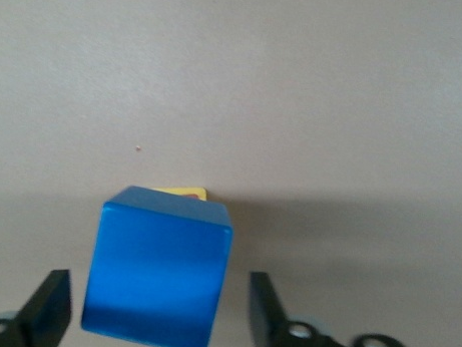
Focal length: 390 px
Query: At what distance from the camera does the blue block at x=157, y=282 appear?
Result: 15.0 centimeters
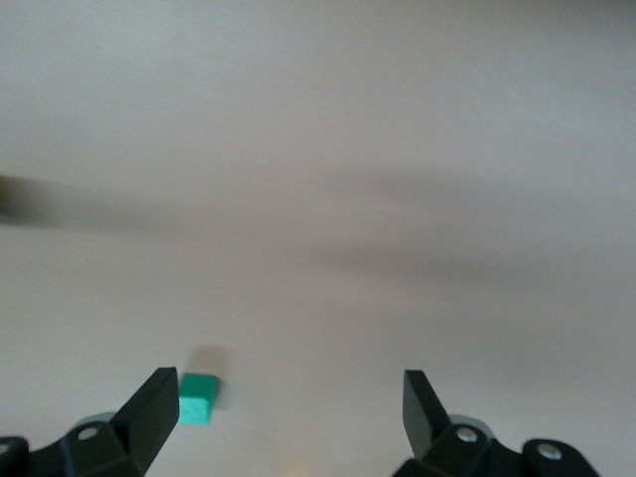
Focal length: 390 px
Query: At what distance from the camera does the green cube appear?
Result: 52.4 centimeters
